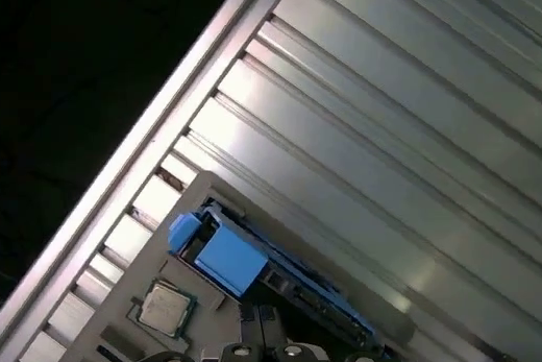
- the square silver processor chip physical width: 3.6 centimeters
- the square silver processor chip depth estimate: 31.9 centimeters
